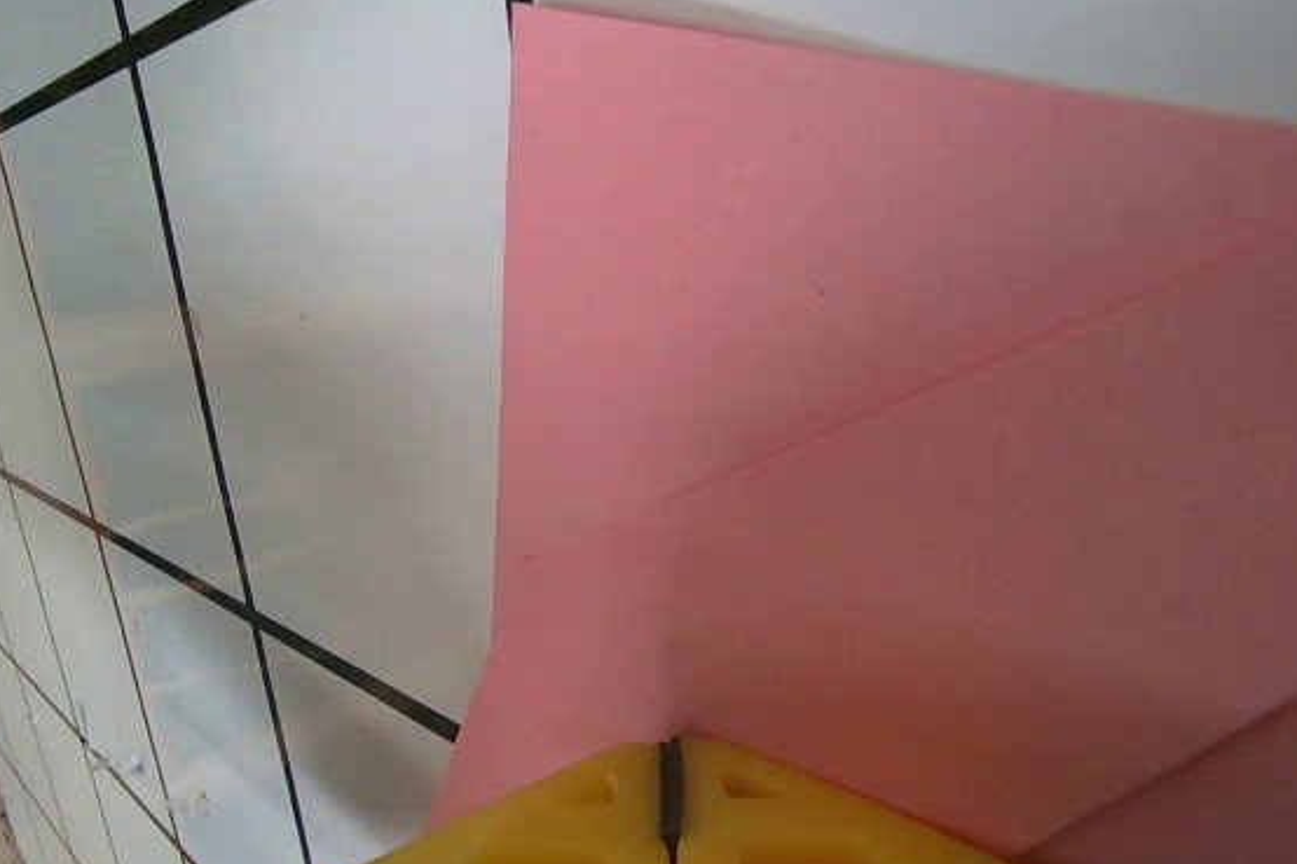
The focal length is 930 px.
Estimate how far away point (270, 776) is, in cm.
19.2
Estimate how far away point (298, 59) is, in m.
0.112
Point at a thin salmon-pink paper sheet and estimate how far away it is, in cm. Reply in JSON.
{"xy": [954, 429], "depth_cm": 6.5}
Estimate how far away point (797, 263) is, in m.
0.070
